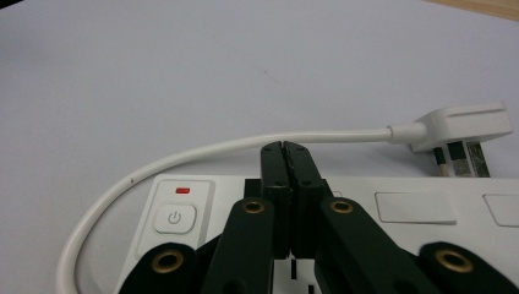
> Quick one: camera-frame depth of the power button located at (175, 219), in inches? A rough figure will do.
It's roughly 5 in from the lens.
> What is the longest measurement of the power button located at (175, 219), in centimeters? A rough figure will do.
2 cm end to end.
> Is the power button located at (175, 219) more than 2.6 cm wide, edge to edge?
no
